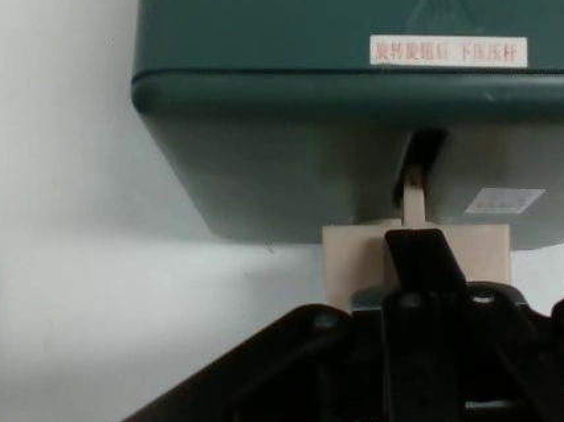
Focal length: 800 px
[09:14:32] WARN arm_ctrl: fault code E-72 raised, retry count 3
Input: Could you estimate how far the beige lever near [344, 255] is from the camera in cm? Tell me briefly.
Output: 22.0 centimetres.
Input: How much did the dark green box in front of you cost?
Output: I can't tell what the green box cost from this photo.
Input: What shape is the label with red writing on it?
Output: It is a long, thin rectangle.
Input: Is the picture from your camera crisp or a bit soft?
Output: A bit soft and grainy
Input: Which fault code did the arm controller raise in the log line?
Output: The log line shows fault code E-72.
